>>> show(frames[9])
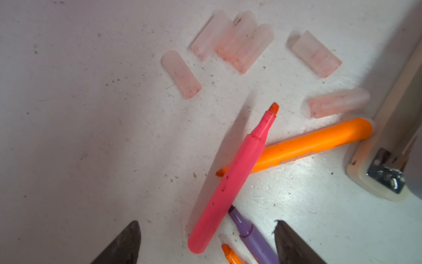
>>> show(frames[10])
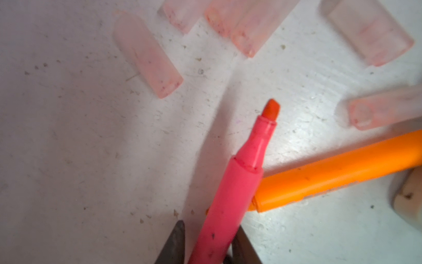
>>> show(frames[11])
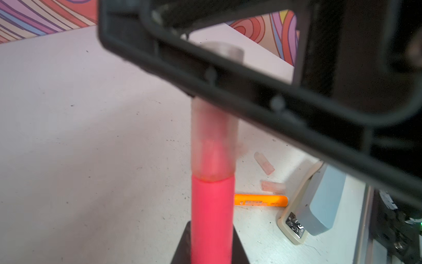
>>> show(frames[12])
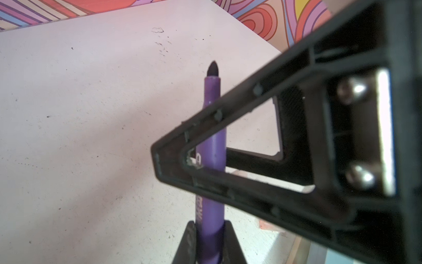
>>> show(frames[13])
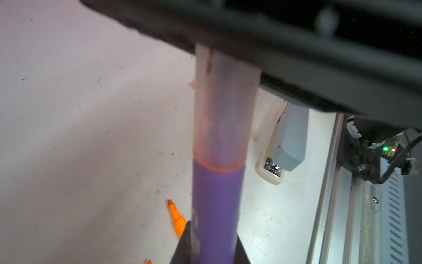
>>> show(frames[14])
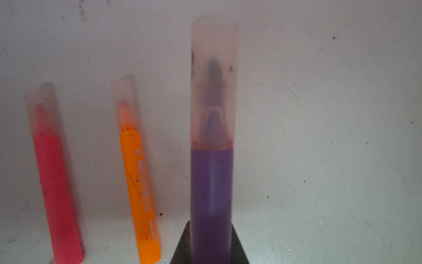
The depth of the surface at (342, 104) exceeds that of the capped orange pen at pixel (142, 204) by 39 millimetres.
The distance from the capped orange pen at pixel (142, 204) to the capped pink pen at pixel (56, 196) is 64 millimetres.
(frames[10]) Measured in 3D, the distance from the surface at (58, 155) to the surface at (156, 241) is 72 millimetres.
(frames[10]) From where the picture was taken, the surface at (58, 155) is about 96 millimetres away.
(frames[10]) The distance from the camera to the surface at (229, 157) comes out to 96 millimetres.
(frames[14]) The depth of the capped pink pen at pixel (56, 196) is 126 millimetres.
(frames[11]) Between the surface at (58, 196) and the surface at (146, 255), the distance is 134 millimetres.
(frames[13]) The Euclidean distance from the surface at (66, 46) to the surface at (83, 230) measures 317 millimetres.
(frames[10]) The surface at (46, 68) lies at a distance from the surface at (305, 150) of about 146 millimetres.
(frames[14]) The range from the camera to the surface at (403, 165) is 165 millimetres.
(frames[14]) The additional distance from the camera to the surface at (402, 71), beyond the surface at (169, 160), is 32 millimetres.
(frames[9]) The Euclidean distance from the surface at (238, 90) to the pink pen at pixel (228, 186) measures 73 millimetres.
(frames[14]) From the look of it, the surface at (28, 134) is 139 millimetres from the camera.
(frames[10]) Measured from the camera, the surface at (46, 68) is 92 millimetres away.
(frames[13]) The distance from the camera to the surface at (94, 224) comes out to 197 millimetres.
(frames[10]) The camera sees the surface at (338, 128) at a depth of 94 millimetres.
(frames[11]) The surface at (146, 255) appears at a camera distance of 204 millimetres.
